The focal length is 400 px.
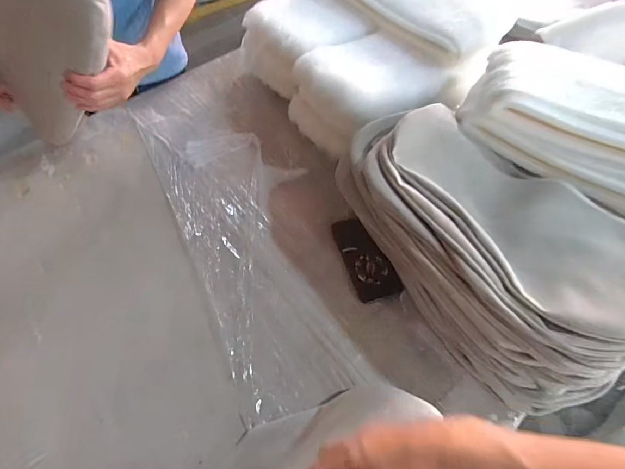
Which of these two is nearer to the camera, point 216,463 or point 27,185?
point 216,463

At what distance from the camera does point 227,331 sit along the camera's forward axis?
665 mm

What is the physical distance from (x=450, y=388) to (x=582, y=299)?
23.6 cm

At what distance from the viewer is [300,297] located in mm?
701

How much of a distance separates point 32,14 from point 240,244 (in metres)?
0.509

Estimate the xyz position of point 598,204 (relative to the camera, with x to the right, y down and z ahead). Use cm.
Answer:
(47.6, -5.5, 69.9)

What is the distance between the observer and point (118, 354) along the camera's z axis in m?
0.632

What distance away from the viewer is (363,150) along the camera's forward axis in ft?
2.230

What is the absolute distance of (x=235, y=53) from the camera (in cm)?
101.3

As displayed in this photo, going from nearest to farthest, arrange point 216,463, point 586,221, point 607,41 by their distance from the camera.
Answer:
point 216,463, point 586,221, point 607,41

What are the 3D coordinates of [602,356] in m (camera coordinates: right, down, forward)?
(0.358, 0.148, 0.536)

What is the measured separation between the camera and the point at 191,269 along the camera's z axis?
70.5 cm

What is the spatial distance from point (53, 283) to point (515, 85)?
0.861 meters

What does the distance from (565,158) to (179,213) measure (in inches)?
27.60

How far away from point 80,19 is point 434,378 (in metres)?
0.771

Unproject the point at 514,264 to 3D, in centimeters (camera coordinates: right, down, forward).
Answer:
(29.5, 4.1, 61.3)

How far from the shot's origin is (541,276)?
58.3 cm

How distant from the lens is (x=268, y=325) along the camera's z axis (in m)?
0.677

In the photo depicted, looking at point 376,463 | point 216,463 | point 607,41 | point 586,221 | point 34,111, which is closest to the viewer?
point 376,463

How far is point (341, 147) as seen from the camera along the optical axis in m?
0.776

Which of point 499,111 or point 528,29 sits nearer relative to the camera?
point 499,111

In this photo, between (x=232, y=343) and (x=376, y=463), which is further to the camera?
(x=232, y=343)

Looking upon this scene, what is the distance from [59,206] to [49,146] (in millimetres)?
176
